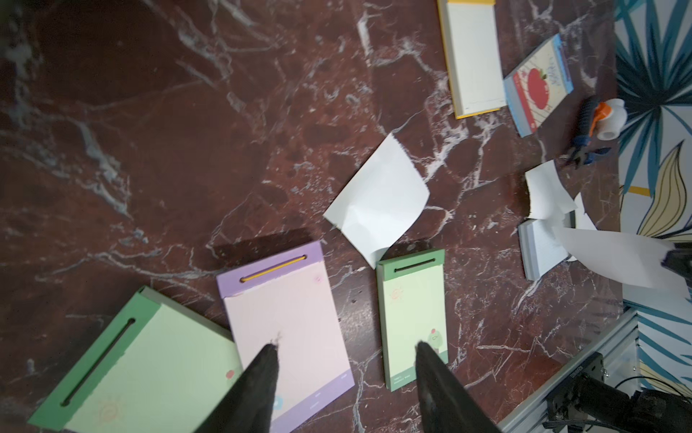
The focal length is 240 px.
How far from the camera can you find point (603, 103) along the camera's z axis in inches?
18.29

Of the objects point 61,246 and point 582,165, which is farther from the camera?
point 582,165

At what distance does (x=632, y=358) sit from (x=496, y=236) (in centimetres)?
63.1

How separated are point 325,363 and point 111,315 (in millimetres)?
178

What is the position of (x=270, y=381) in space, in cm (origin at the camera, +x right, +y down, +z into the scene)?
(-2.6, 5.5, 8.5)

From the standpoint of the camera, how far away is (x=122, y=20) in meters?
0.180

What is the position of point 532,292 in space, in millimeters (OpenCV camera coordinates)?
(326, 126, 422)

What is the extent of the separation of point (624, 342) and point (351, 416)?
2.468ft

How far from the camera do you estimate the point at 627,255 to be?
335 millimetres

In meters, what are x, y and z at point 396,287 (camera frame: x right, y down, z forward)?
(0.059, 0.077, 0.279)

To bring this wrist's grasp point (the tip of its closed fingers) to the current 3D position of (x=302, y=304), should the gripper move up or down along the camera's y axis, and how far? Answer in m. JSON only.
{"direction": "down", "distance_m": 0.027}

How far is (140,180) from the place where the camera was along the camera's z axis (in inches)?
7.41

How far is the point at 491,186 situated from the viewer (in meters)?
0.366

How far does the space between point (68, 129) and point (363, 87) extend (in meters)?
0.248

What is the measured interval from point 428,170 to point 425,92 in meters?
0.092

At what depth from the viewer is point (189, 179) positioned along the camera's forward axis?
7.96 inches

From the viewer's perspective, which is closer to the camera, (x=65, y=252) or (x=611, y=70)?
(x=65, y=252)

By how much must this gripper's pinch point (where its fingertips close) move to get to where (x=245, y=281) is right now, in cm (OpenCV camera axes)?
(-8.3, 0.2, 10.7)

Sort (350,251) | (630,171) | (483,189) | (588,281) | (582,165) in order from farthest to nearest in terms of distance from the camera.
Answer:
(630,171)
(588,281)
(582,165)
(483,189)
(350,251)

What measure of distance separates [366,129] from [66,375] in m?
0.304

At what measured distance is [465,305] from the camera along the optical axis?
0.351 meters

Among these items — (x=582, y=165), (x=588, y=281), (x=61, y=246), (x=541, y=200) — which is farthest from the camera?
(x=588, y=281)

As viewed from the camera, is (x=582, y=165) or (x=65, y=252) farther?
(x=582, y=165)

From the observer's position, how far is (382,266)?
0.268 meters

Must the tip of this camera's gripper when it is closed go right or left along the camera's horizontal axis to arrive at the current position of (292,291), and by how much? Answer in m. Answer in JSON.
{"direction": "left", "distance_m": 0.049}

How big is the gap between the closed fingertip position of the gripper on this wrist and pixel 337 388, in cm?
18.0

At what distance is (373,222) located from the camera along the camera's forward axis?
269mm
